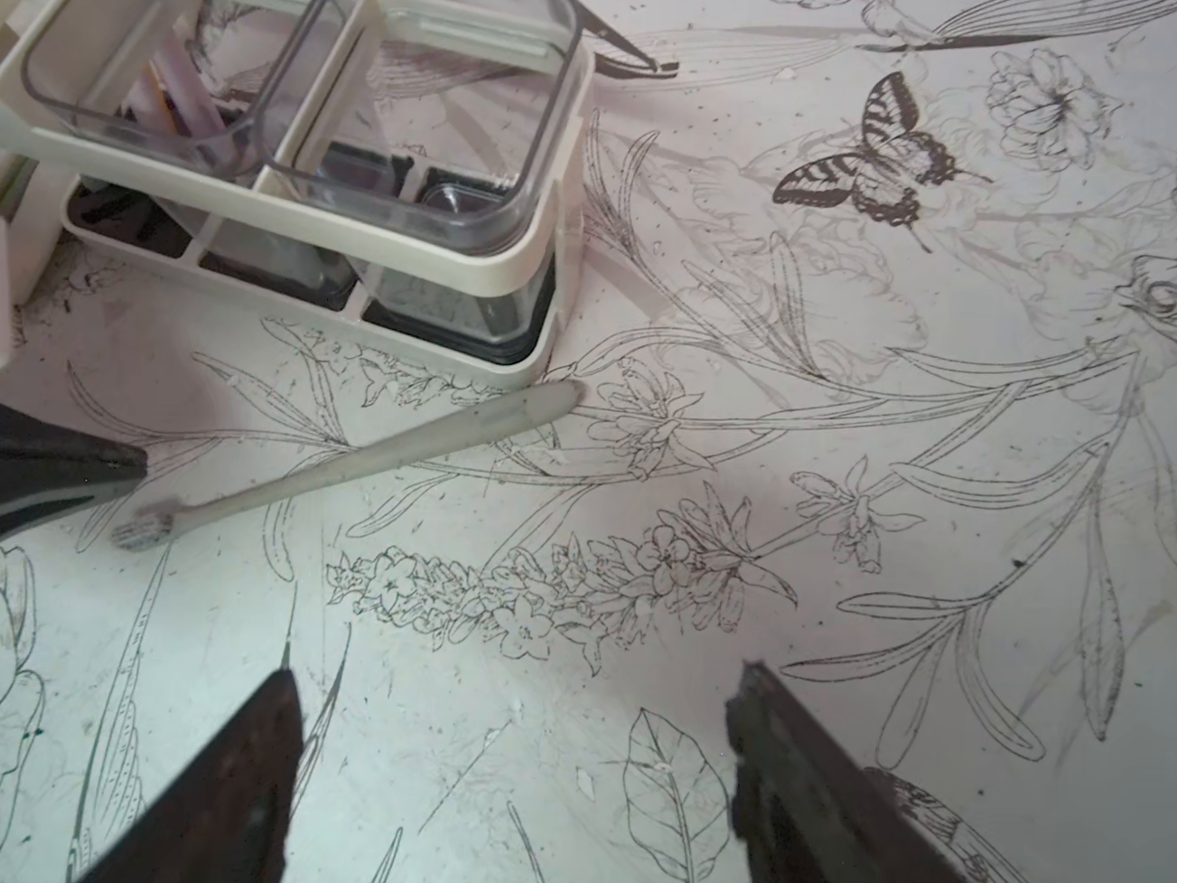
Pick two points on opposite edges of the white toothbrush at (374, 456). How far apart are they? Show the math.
True span ≈ 19.3 cm
Endpoints: (111, 539), (581, 392)
Span in the image = √((581 − 111)² + (539 − 392)²) = 492 px
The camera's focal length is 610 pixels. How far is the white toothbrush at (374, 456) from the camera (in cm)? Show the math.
Depth = focal length × true span ÷ span in the image = 610 × 19.3 ÷ 492 = 23.9 cm
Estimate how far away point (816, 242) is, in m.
0.263
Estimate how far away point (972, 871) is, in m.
0.188
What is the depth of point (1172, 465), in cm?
22.3
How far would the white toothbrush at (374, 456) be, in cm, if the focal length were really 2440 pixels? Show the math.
Depth = focal length × true span ÷ span in the image = 2440 × 19.3 ÷ 492 = 95.7 cm
